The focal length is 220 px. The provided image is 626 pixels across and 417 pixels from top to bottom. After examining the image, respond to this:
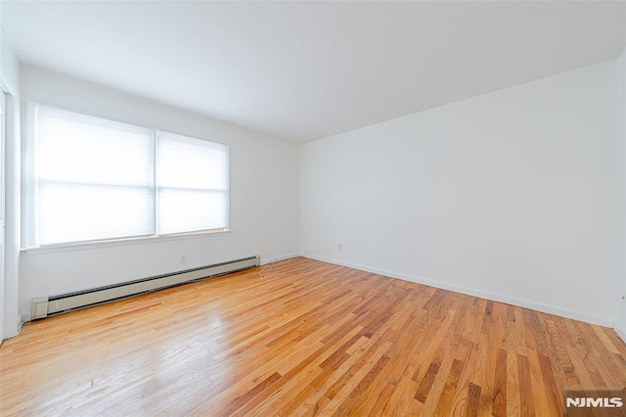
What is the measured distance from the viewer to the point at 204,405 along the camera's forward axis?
129 centimetres

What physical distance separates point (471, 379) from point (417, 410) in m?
0.55

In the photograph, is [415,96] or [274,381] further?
[415,96]

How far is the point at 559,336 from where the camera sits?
202 centimetres

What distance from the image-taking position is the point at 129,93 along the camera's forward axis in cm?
283

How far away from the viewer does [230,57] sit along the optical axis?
6.95 ft

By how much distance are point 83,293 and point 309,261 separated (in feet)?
11.0

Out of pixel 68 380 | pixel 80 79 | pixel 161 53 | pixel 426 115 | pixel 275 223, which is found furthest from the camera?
pixel 275 223

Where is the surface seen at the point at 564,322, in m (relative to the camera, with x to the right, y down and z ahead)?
(2.61, 1.18, 2.25)

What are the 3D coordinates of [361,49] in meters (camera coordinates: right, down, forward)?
(0.45, -1.48, 2.01)

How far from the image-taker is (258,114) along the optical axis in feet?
11.3

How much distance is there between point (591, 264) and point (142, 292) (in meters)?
5.21

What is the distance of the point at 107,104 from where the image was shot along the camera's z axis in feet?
8.84

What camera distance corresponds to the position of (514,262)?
2.64m

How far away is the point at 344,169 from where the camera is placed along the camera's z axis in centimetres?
438

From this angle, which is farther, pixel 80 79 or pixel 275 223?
pixel 275 223

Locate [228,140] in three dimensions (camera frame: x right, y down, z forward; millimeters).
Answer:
(-1519, -1221, 3891)

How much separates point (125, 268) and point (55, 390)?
1.67 meters

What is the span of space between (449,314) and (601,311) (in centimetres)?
143

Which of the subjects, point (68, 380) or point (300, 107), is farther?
point (300, 107)

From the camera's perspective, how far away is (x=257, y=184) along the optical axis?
436 cm

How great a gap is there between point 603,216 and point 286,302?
3494mm

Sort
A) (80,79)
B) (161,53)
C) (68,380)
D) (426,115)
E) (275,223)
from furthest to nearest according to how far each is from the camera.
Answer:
1. (275,223)
2. (426,115)
3. (80,79)
4. (161,53)
5. (68,380)
